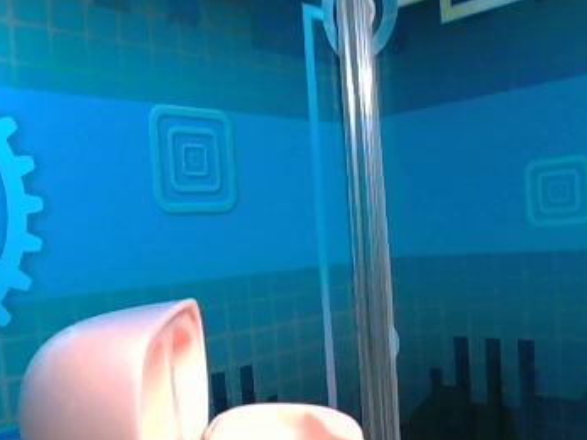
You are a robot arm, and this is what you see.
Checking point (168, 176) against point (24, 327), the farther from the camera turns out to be point (168, 176).
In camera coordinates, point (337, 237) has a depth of 90.3 cm.
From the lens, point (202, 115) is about 75.1 cm away.
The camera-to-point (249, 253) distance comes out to 78.5 cm.
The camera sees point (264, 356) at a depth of 78.9 cm.
